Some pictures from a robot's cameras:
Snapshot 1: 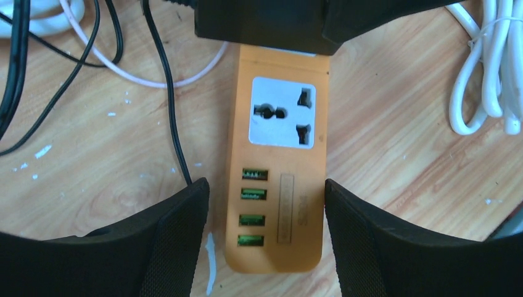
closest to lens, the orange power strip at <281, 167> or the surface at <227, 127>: orange power strip at <281, 167>
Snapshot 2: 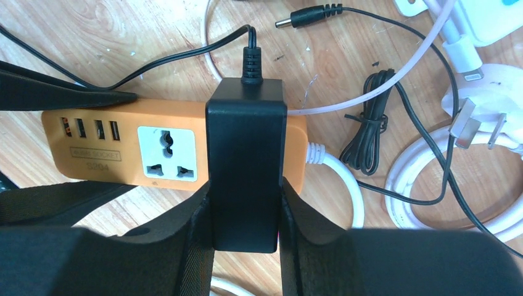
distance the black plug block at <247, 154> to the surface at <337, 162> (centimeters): 8.7
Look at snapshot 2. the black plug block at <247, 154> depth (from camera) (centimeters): 10.1
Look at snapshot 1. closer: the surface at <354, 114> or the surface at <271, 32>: surface at <271, 32>
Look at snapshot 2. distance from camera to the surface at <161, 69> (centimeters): 16.8
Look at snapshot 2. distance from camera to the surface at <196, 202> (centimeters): 10.0
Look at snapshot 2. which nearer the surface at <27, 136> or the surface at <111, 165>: surface at <111, 165>
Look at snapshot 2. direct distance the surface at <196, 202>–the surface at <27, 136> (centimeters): 18.6
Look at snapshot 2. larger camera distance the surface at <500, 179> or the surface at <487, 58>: surface at <500, 179>
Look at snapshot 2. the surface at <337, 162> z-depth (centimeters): 16.8
